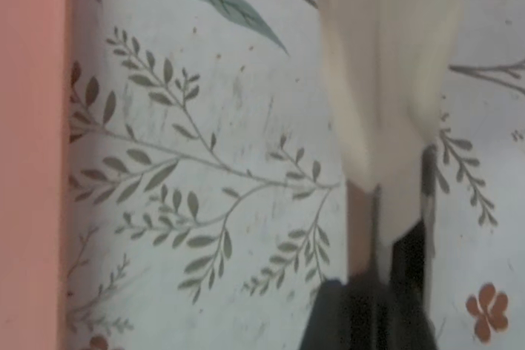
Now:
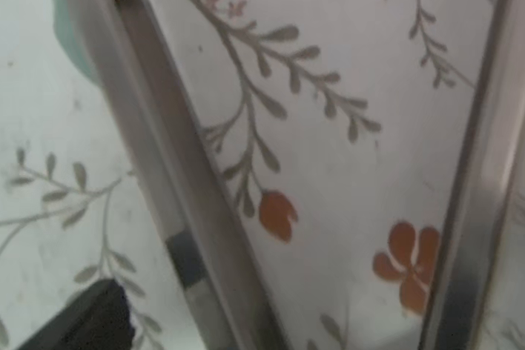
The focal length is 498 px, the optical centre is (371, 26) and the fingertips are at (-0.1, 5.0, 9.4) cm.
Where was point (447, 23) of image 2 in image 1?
out of view
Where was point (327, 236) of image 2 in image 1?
[447, 273]
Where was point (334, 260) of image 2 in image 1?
[447, 289]
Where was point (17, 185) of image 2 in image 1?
[273, 158]
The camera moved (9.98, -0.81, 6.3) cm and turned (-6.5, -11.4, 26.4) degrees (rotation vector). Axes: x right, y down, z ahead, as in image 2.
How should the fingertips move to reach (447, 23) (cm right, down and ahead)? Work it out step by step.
Match in image 1: out of view, so can't triangulate
Depth ≈ 11.1 cm
Right of the camera = (x − centre x) × depth / focal length = (447 − 371) × 11.1 / 498 = 1.7 cm
Down from the camera = (y − centre y) × depth / focal length = (23 − 26) × 11.1 / 498 = -0.1 cm
From the fingertips = (right, down, depth) − fingertips = (1.7, -0.1, 11.1) − (-0.1, 5.0, 9.4) = (1.8, -5.1, 1.7) cm
Between the fingers? no
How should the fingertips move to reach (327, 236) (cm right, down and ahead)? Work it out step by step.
Match in image 1: (447, 273)
Lens distortion: small
Without the rotation = (447, 273) rotated by (6.5, 11.4, -26.4) degrees = (638, 140)
Shift in x = 638 − 327 = 311 px
Pixels from centre = 638 − 371 = 267 px
Depth = (focal length × move right − pixels from centre × move ahead) / shift = (498 × 9.98 − 267 × 6.3) / 311 = (4970.04 − 1682.1) / 311 = 3287.94 / 311 = 10.6 cm
Right of the camera ≈ -0.9 cm
Down from the camera ≈ 4.2 cm
From the fingertips = (right, down, depth) − fingertips = (-0.9, 4.2, 10.6) − (-0.1, 5.0, 9.4) = (-0.8, -0.8, 1.2) cm
Between the fingers? maybe
